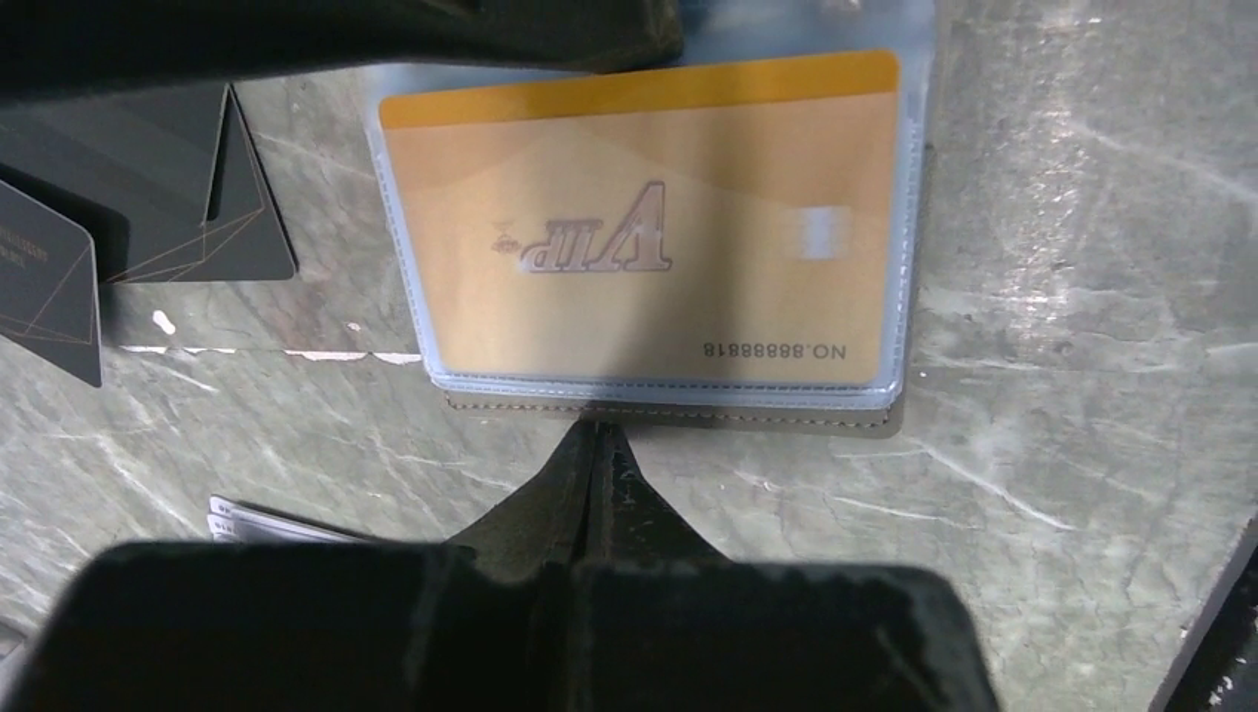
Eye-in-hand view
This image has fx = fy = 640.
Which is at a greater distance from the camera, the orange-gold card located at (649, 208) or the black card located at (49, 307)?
The black card.

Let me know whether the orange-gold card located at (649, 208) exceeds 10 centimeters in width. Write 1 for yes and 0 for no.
0

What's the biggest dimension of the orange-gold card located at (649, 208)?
~8.5 centimeters.

